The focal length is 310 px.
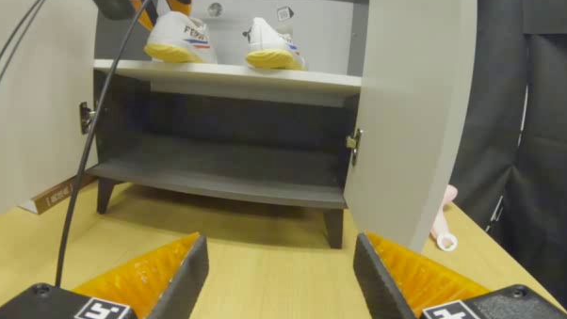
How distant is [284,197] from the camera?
0.468m

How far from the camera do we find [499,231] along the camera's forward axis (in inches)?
40.96

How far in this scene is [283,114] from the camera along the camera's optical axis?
27.30 inches

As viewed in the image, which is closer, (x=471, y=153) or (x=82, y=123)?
(x=82, y=123)

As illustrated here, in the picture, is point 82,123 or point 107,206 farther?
point 107,206

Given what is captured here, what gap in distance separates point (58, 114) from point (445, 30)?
1.680ft

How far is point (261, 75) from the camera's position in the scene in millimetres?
423

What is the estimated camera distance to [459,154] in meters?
0.994

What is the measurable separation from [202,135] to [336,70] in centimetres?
37.3

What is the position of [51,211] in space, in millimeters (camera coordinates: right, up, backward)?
(-478, -142, -482)

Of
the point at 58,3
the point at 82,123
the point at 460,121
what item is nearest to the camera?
the point at 460,121

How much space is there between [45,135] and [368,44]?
1.669 feet

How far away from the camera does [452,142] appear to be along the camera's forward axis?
20.0cm

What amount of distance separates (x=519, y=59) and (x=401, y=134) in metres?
1.013

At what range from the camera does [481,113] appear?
92.2 centimetres

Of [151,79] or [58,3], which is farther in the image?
[151,79]

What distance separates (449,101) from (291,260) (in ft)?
1.316

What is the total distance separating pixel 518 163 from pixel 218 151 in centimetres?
112.8

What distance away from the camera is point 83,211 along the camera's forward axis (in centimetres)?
51.9

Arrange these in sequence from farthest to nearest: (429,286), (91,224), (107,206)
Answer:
(107,206) → (91,224) → (429,286)

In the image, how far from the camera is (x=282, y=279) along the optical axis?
0.441 m

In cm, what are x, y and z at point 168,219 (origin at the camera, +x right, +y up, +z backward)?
(-22.7, -14.1, -56.1)

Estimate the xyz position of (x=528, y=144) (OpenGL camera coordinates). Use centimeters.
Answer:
(94.7, 2.6, -88.0)
